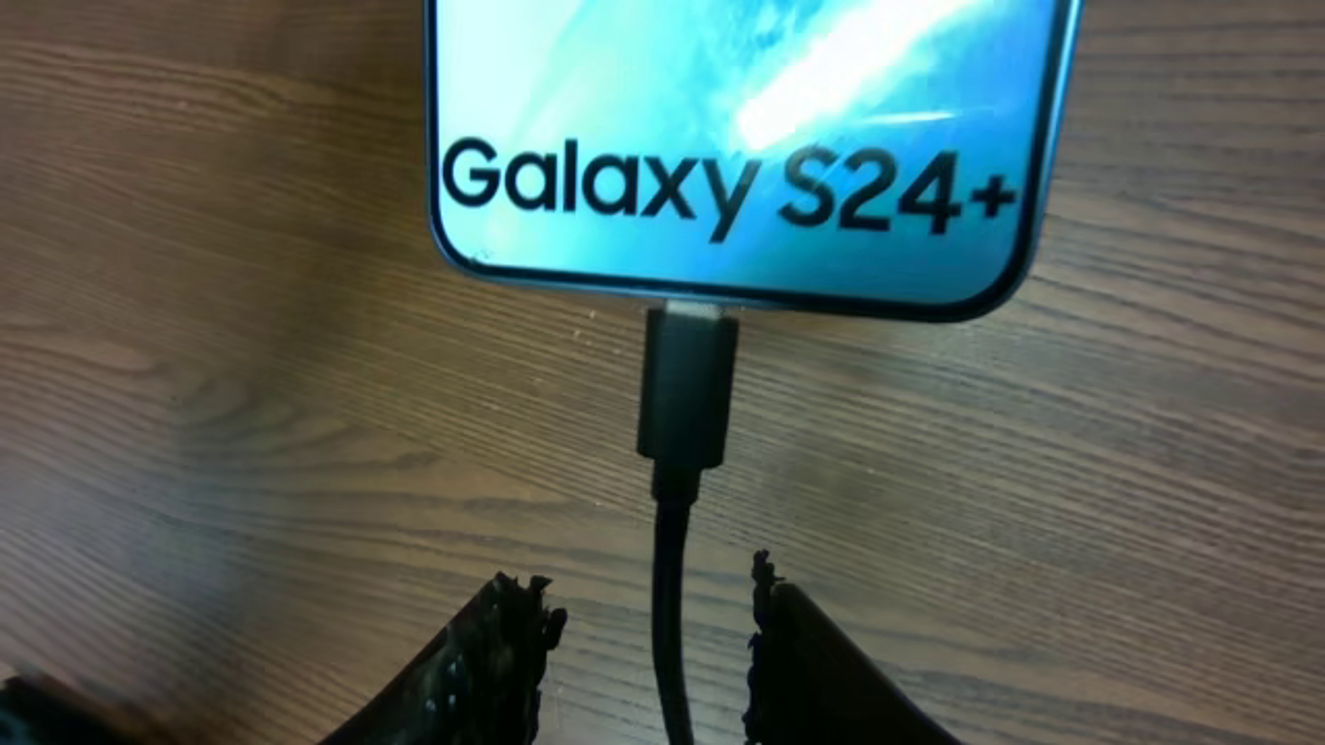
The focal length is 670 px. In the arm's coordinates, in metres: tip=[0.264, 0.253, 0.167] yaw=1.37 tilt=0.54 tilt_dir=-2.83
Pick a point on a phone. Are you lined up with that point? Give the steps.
Phone: pixel (779, 154)
Where the gripper would land: (782, 474)
Error right in the picture ≈ 0.019 m
Error up in the picture ≈ 0.059 m
Picture right, in the arm's axes = (cos(yaw), sin(yaw)) = (cos(1.37), sin(1.37)) = (0.199, 0.980)
Picture up, in the arm's axes = (-sin(yaw), cos(yaw)) = (-0.980, 0.199)
Move = error right * picture right + error up * picture up = 0.019 * (0.199, 0.980) + 0.059 * (-0.980, 0.199) = (-0.054, 0.030) m
Goal = tip + move = (0.264, 0.253) + (-0.054, 0.030) = (0.210, 0.283) m
Length of the move = sqrt((-0.054)^2 + 0.030^2) = 0.062 m
Lined up (within 0.02 m)? 0.062 >= 0.02, so no
